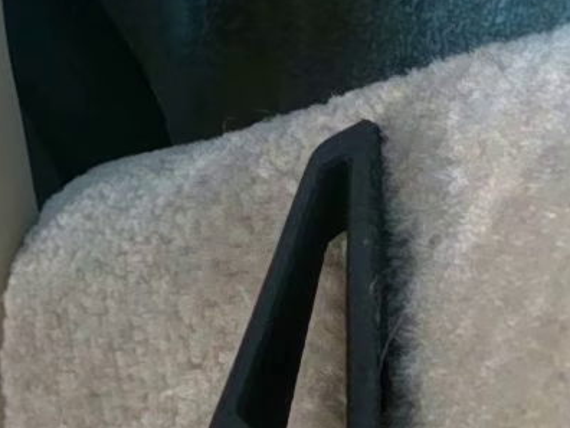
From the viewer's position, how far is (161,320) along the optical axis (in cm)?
15.2

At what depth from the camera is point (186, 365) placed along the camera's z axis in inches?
5.87

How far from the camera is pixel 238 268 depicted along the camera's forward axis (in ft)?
0.475

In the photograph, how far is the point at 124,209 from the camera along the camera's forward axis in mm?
164

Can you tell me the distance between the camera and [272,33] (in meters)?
0.375

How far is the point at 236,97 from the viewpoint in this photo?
0.434 metres
